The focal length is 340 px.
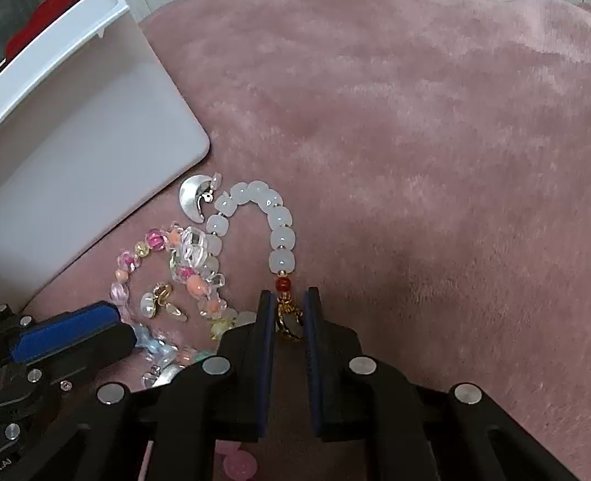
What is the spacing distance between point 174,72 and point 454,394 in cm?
27.0

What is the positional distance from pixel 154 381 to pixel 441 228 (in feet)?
0.434

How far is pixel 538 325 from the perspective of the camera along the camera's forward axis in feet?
0.276

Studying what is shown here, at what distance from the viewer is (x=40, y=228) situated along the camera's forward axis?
15.1cm

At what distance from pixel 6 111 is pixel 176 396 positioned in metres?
0.126

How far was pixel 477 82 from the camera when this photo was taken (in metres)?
0.136

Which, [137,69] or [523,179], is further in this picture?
[137,69]

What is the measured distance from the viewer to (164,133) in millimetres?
159

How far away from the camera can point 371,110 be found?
5.93 inches

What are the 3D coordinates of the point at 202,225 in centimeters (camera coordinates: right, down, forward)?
(-4.6, -0.7, 16.5)

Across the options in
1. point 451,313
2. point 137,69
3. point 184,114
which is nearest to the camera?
point 451,313

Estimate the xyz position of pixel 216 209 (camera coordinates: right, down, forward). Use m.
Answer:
(-0.039, -0.015, 0.166)

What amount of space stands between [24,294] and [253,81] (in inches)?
8.13

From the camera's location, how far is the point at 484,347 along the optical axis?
93 millimetres

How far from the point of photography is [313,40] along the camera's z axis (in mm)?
192

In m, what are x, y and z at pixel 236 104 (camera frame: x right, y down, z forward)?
(-0.035, -0.080, 0.189)

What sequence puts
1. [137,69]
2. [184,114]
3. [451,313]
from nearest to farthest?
[451,313], [137,69], [184,114]

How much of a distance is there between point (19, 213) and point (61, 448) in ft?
0.470

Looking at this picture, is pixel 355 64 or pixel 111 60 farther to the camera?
pixel 355 64

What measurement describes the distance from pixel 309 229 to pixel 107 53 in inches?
4.54

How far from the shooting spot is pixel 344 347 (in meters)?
0.091

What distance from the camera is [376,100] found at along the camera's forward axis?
5.99 inches
